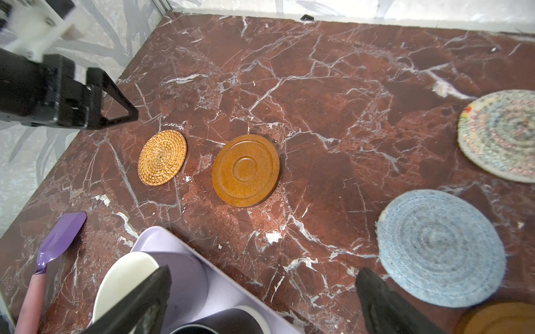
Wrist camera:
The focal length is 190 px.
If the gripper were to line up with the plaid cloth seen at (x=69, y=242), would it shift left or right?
not found

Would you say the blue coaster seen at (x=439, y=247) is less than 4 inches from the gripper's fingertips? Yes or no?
no

